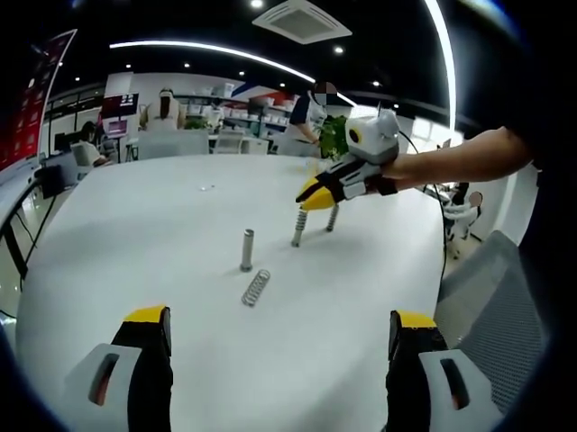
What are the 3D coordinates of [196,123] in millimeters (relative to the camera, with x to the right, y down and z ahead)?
(-1614, -1802, 2830)

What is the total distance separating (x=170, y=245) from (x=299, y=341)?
0.225m

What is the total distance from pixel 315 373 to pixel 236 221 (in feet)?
0.950

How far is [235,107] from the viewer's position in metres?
4.244

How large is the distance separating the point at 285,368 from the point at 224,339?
0.061 meters

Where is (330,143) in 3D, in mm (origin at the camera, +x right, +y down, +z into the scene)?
(219, -391, 856)

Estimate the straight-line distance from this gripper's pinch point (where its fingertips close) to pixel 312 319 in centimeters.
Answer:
9.0

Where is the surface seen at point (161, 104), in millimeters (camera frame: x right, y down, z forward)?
(-1386, -1331, 1489)

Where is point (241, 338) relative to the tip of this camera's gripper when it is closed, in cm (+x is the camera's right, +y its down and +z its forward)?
(-4.5, 5.0, 3.7)

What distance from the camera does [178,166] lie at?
27.29 inches

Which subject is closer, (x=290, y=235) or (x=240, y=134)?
(x=290, y=235)

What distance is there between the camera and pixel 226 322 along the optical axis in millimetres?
165

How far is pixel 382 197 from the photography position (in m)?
0.792

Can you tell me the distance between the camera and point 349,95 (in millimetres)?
4536

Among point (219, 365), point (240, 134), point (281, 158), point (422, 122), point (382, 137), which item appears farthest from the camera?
point (422, 122)

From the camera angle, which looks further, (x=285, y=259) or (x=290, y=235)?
(x=290, y=235)

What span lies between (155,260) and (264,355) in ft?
0.617

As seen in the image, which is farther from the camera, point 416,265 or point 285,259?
point 416,265

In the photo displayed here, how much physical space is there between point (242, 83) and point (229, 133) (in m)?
2.716

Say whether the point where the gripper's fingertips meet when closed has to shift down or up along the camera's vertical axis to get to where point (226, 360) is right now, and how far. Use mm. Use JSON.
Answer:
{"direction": "down", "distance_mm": 60}

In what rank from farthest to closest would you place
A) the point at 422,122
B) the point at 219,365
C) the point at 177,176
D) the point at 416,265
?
the point at 422,122
the point at 177,176
the point at 416,265
the point at 219,365

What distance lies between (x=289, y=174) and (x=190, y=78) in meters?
4.800

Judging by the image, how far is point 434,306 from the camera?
21.1 cm

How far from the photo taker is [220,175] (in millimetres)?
643

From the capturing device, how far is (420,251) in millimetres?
374

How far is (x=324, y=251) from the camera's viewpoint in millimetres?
315

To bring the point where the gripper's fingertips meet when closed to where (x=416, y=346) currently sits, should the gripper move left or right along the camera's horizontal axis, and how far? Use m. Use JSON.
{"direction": "right", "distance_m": 0.056}
